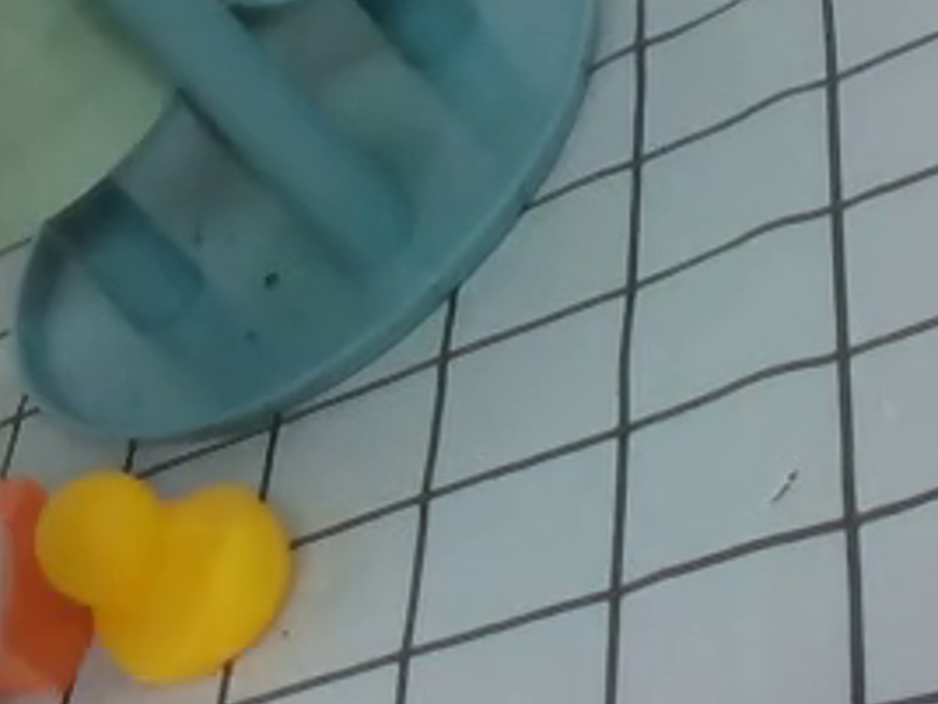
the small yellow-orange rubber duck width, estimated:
45 mm
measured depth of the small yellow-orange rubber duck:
390 mm
